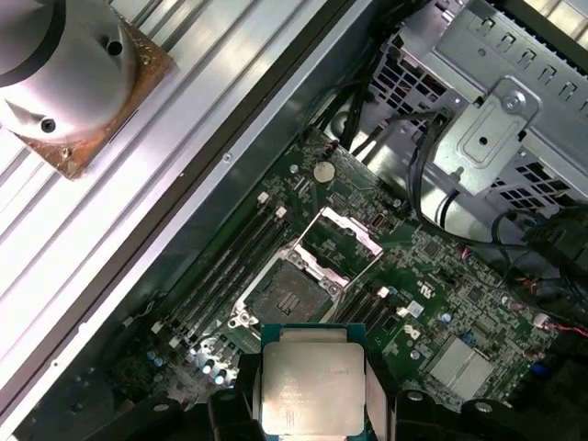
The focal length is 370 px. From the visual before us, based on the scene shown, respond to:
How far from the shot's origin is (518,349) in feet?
1.098

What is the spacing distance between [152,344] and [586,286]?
365mm

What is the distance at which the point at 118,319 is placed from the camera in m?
0.266

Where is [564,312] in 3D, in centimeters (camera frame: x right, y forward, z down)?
(25.0, 33.1, 8.1)

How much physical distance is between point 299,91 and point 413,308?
229 mm

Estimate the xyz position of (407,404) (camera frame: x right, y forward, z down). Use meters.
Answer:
(0.034, 0.106, 0.053)

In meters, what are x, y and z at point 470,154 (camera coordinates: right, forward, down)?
(0.128, 0.260, -0.050)

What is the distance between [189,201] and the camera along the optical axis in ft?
0.619

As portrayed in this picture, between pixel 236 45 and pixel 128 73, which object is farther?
pixel 236 45

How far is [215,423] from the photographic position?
95 mm

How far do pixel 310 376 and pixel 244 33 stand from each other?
34.2 centimetres

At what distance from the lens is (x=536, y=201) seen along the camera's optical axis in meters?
0.314

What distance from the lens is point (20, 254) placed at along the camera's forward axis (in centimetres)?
35.6

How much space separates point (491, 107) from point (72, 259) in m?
0.392

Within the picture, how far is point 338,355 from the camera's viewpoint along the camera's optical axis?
0.150m

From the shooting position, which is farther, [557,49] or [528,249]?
[528,249]

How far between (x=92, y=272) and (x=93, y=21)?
0.749ft

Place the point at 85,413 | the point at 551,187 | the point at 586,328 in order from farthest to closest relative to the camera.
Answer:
the point at 586,328 → the point at 551,187 → the point at 85,413

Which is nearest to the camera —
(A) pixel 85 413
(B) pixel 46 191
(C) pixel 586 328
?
(A) pixel 85 413

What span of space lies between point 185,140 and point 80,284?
0.176 meters

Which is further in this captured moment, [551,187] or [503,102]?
[551,187]

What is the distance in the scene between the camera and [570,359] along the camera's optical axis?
30.6 cm

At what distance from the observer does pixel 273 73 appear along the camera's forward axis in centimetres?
19.1
